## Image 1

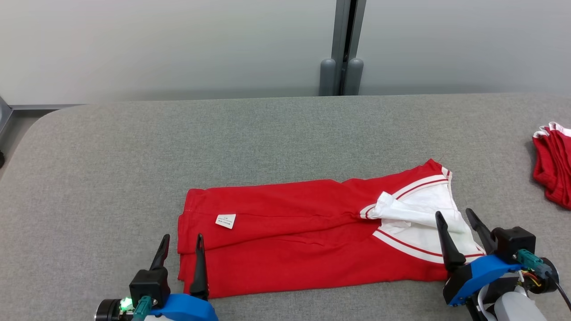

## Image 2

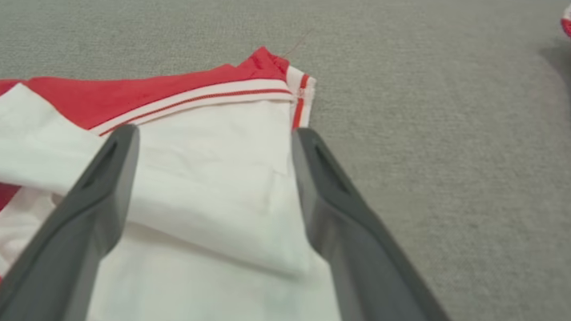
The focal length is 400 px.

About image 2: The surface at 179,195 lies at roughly 5 in from the camera.
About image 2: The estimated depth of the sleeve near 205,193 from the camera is 6 in.
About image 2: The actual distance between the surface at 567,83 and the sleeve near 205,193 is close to 9 in.
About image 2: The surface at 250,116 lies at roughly 7 in from the camera.
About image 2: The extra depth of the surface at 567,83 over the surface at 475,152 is 2 in.
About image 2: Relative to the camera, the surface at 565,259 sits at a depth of 7 in.
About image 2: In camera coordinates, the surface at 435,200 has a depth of 7 in.
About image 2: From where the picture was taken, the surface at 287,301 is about 5 in away.
